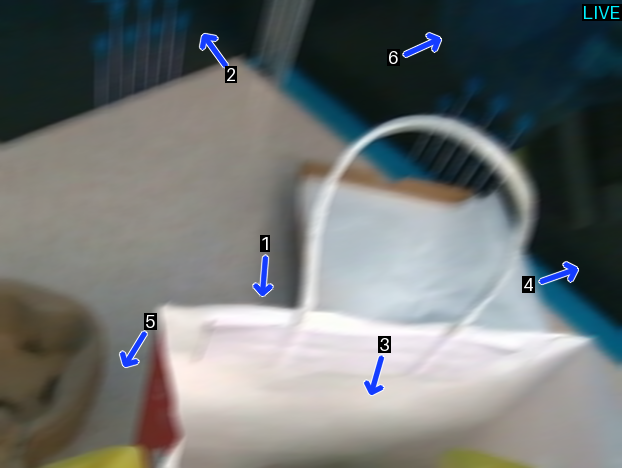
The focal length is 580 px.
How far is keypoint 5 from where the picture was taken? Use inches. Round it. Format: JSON {"value_in": 19}
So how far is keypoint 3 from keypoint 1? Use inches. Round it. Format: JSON {"value_in": 11}
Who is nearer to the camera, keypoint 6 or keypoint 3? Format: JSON {"value": "keypoint 3"}
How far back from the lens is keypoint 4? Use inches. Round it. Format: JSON {"value_in": 28}
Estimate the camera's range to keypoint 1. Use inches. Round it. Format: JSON {"value_in": 22}
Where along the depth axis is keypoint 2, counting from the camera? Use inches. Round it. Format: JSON {"value_in": 29}
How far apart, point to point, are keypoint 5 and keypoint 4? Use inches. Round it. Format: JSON {"value_in": 21}
